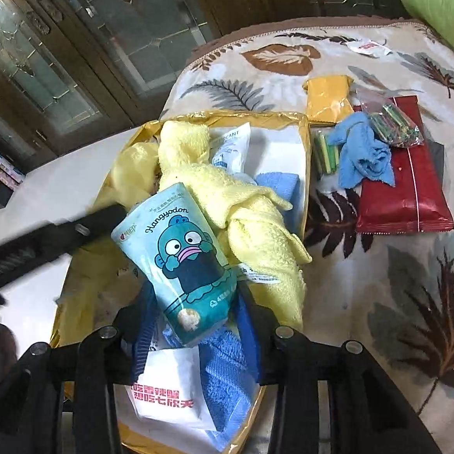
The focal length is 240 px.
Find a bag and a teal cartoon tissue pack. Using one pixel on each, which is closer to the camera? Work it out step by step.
Bag: at (232, 150), depth ~ 20.3 cm
Teal cartoon tissue pack: at (182, 257), depth ~ 11.4 cm
Depths: 11.4 < 20.3
Closer to the camera: teal cartoon tissue pack
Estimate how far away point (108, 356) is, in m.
0.069
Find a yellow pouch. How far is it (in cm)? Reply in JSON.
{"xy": [327, 98], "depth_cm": 19.4}
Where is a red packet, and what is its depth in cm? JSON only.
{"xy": [399, 195], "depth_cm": 12.9}
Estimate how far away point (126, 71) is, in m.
0.984
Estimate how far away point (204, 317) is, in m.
0.106
